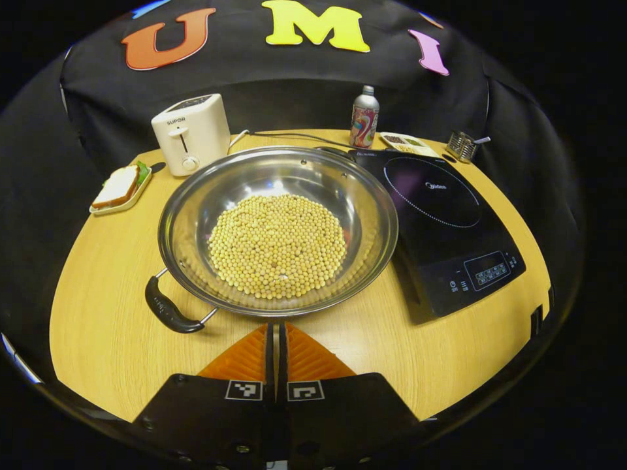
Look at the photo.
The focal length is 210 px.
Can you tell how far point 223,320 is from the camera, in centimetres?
around 18.5cm
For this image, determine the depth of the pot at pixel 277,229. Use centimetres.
around 25.4cm
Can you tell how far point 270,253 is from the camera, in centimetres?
around 23.3cm
